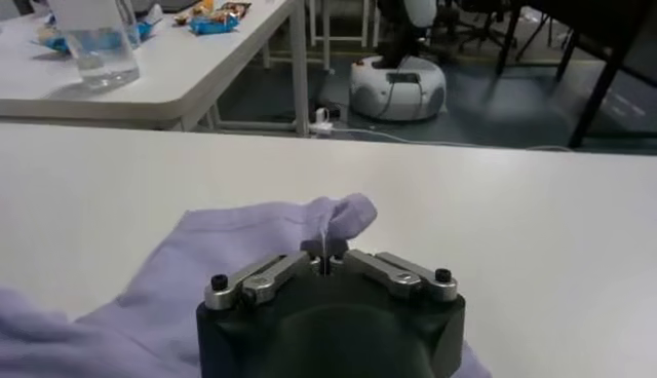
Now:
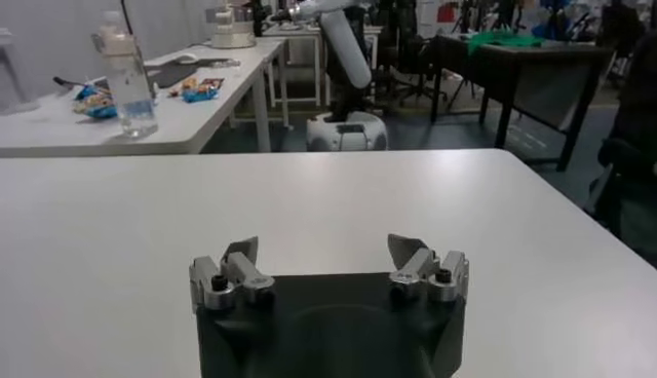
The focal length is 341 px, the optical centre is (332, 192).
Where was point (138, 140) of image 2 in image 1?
[98, 95]
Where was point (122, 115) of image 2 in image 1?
[77, 55]
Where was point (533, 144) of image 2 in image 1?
[627, 110]
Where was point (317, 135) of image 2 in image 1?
[363, 83]
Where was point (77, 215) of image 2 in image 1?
out of view
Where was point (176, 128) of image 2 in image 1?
[165, 77]
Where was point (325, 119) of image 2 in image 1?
[374, 64]
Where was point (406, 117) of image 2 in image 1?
[466, 67]
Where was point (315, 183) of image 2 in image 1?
[402, 231]
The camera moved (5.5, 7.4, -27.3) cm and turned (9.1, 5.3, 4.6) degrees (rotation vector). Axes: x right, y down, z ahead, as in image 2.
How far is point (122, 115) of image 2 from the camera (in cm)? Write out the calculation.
Same point in image 1: (77, 55)
Lens distortion: small
Corrected for the turn = (77, 55) rotated by (-9.1, -5.3, -4.6) degrees = (29, 129)
Disparity in x = 29 - 122 = -93 px
Pixels from centre = 29 - 332 = -303 px
Depth = (focal length × move right - pixels from centre × move ahead) / disparity = (341 × 5.5 - (-303) × (-27.3)) / (-93) = (1875.5 - 8271.9) / (-93) = -6396.4 / (-93) = 68.8 cm
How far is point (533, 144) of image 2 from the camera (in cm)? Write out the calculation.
Same point in image 1: (627, 110)
Lens distortion: small
Corrected for the turn = (627, 110) rotated by (-9.1, -5.3, -4.6) degrees = (564, 149)
Disparity in x = 564 - 533 = 31 px
Pixels from centre = 564 - 332 = 232 px
Depth = (focal length × move right - pixels from centre × move ahead) / disparity = (341 × 5.5 - 232 × (-27.3)) / 31 = (1875.5 - (-6333.6)) / 31 = 8209.1 / 31 = 264.8 cm
